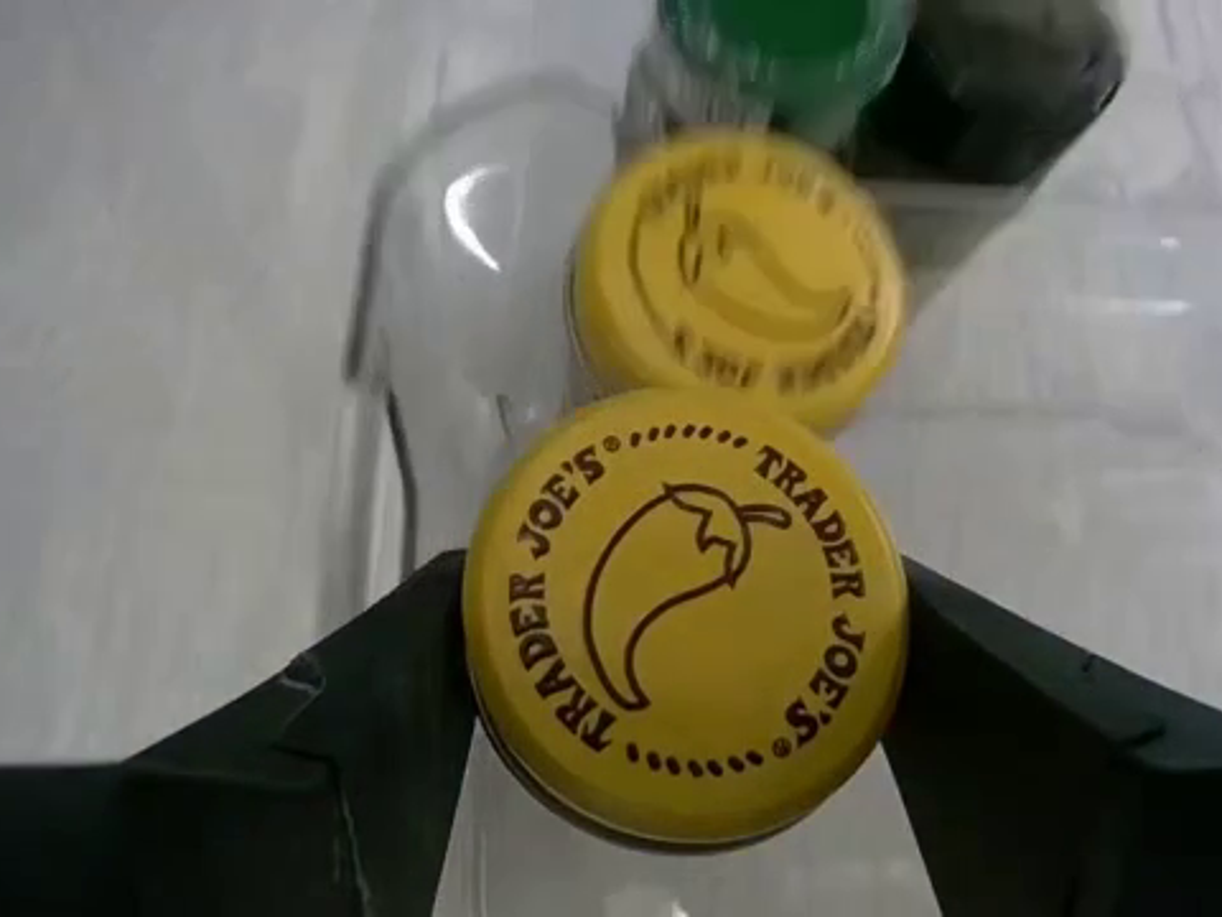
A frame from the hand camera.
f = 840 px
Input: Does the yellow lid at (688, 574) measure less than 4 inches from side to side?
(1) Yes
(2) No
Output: (1)
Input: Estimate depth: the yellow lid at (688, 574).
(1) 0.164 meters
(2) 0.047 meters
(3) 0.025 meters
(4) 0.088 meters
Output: (4)
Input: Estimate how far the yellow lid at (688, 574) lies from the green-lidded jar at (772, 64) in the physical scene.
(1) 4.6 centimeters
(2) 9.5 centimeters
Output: (2)
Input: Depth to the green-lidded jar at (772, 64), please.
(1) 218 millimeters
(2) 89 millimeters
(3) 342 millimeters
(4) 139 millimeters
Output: (4)
